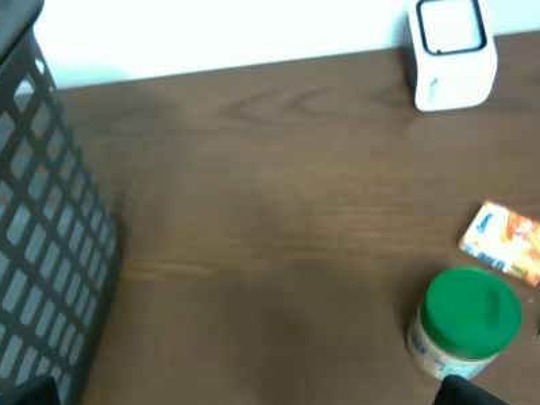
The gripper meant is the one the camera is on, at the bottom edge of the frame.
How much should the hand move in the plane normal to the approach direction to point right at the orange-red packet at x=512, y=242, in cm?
You'd move 24.3 cm right and 10.1 cm down.
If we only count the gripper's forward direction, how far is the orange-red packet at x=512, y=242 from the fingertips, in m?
Roughly 0.285 m.
